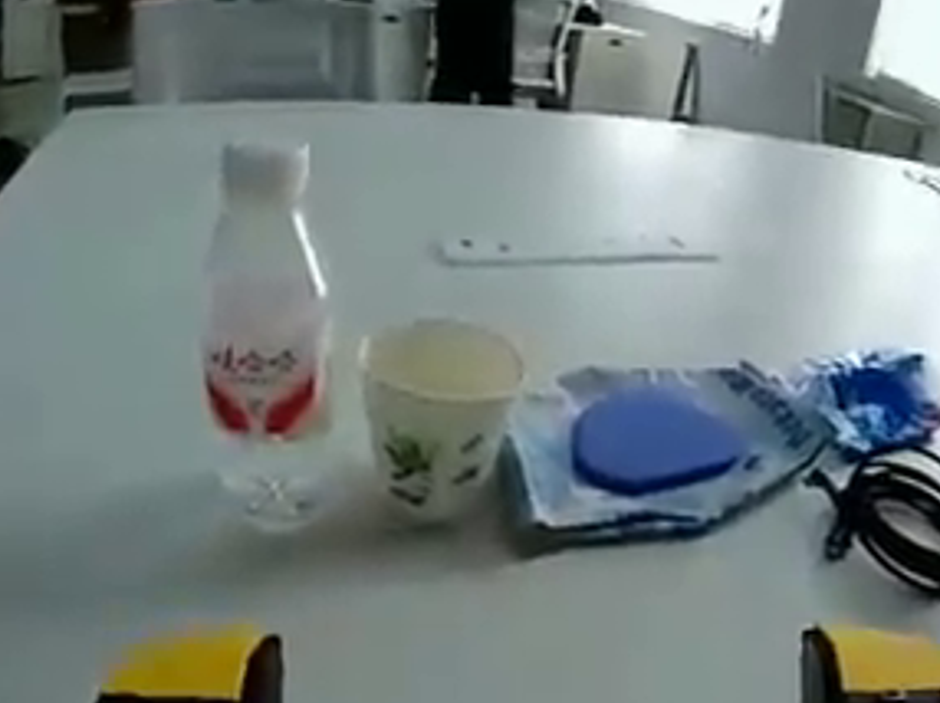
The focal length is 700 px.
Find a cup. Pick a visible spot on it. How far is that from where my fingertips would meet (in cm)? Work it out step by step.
Where the fingertips would meet: pixel (530, 604), depth ≈ 12.4 cm
Cup: pixel (445, 422), depth ≈ 28.3 cm
Forward = object depth - fingertip depth = 28.3 - 12.4 = 15.9 cm
Right of the fingertips ≈ -3.8 cm
Down from the fingertips ≈ -1.5 cm
Straight-line distance = √(forward² + right² + down²) = √(15.9² + (-3.8)² + (-1.5)²) = 16.4 cm
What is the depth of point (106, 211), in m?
0.560
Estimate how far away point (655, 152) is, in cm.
105.0
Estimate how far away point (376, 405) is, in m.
0.291
